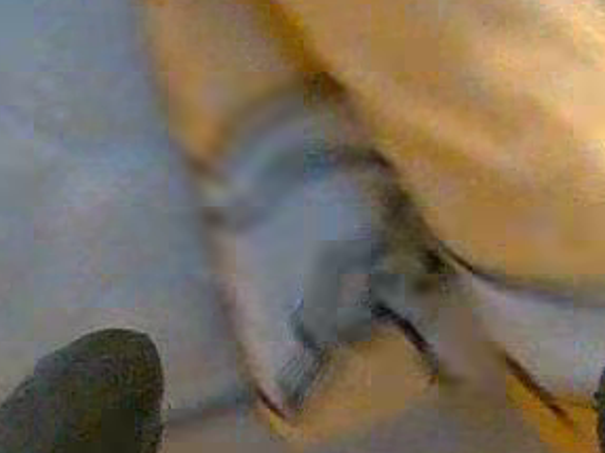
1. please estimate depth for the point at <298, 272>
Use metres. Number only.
0.337
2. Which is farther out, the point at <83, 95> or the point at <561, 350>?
point at <561, 350>
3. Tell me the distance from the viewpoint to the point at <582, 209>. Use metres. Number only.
0.293
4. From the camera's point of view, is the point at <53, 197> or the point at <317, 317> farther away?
point at <317, 317>
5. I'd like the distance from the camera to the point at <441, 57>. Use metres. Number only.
0.249
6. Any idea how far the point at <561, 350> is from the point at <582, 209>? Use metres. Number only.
0.064
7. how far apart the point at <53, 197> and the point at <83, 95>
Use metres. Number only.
0.039
